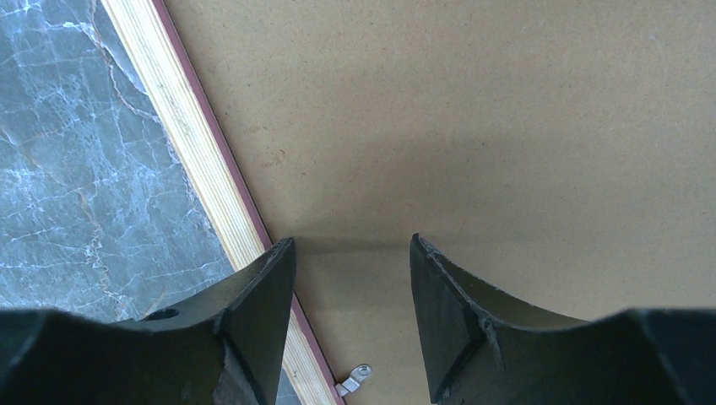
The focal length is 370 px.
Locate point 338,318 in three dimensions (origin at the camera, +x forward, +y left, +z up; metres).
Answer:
(0.171, 0.008, -0.054)

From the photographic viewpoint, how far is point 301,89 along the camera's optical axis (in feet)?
0.451

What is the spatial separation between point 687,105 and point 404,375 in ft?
0.561

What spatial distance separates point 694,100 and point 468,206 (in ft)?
0.321

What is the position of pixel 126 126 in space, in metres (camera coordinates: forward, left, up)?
(0.146, 0.093, 0.031)

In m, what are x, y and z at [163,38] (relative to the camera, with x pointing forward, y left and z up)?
(0.127, 0.068, 0.058)

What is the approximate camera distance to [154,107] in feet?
0.441

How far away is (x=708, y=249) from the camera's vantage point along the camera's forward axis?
16.9 cm

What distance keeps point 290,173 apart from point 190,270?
68 millimetres

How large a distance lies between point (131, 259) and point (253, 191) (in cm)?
6.8

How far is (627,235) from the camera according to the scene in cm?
16.3

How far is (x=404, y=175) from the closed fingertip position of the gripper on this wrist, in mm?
35

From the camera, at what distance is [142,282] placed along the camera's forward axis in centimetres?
16.7

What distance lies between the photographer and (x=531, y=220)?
0.519ft

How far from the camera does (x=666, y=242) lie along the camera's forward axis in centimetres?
16.6

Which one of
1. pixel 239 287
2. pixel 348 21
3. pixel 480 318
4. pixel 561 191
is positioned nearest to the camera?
pixel 480 318

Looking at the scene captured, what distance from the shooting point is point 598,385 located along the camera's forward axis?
4.0 cm

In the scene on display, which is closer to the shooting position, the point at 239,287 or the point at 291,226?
the point at 239,287

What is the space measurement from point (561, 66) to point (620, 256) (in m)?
0.093

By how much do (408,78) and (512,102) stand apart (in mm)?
42

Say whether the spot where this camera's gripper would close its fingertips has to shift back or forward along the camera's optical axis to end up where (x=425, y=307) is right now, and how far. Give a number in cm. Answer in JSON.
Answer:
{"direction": "back", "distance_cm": 3.7}

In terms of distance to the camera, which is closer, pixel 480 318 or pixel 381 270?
pixel 480 318

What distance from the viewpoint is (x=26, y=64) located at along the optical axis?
0.137m

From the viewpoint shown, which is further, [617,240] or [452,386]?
[617,240]

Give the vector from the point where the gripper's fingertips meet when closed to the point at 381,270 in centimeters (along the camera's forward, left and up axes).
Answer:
(1.5, -1.3, -1.3)

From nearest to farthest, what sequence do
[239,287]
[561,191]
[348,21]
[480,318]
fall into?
1. [480,318]
2. [239,287]
3. [348,21]
4. [561,191]

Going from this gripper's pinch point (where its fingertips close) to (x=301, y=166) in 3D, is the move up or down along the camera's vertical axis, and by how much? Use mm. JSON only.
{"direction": "up", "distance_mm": 32}
